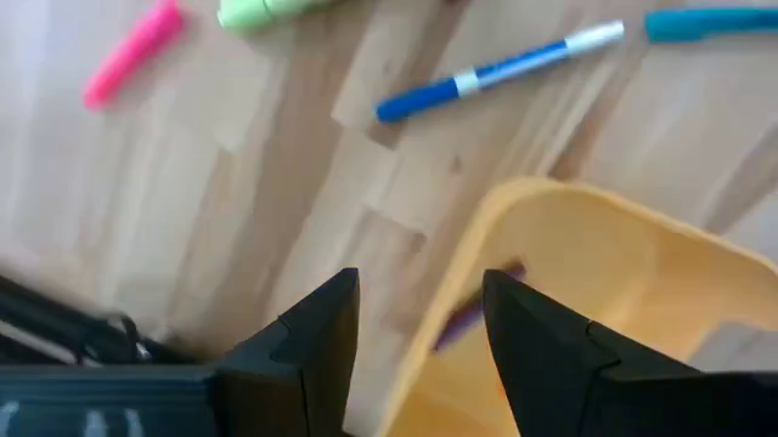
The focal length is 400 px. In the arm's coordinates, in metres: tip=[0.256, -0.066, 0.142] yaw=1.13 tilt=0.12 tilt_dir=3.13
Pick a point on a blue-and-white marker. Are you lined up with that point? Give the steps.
Blue-and-white marker: at (499, 73)
Spot straight below the gripper: (419, 197)
Offset right in the image ≈ 0.043 m
Offset up in the image ≈ 0.071 m
Image right, in the arm's axes = (cos(yaw), sin(yaw)) = (cos(1.13), sin(1.13)) = (0.427, 0.904)
Image up, in the arm's axes = (-sin(yaw), cos(yaw)) = (-0.904, 0.427)
Move = offset right * image right + offset up * image up = 0.043 * (0.427, 0.904) + 0.071 * (-0.904, 0.427) = (-0.046, 0.069) m
Target = tip + move = (0.256, -0.066) + (-0.046, 0.069) = (0.210, 0.003) m
Length of the move = sqrt((-0.046)^2 + 0.069^2) = 0.083 m
Lined up (within 0.02 m)? 0.083 >= 0.02, so no
